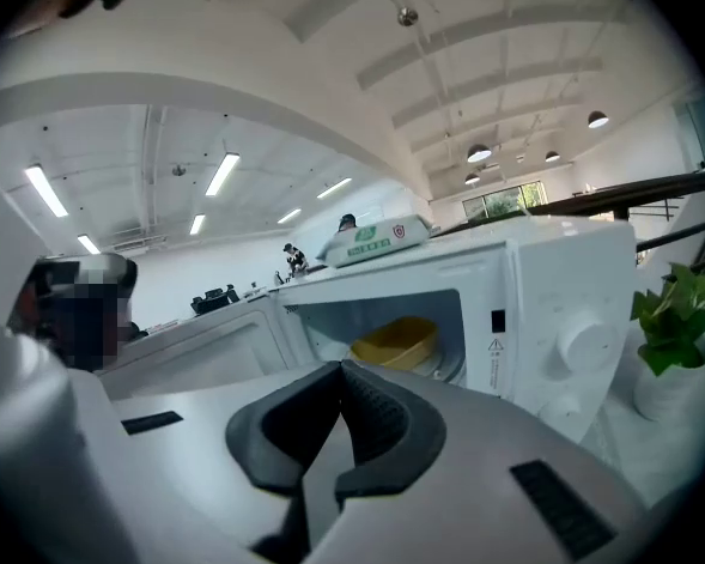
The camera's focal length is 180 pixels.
Query: How far off is point (259,182) from whoever took this picture?
Result: 425.5 cm
Query: Range to point (299,259)?
Result: 445.2 cm
Query: Tell me the distance between the camera and point (401,249).
Result: 29.2 cm
Query: If I drew a straight line from point (273,310) to point (299,259), how long would it be?
Result: 435.3 cm
Query: Tell me the distance between the camera and point (273,310).
Result: 31.3 cm
Query: Assess if point (496,248) is at a larger distance from the camera than point (437,285). Write 1 for yes and 0 for no.
Result: 0
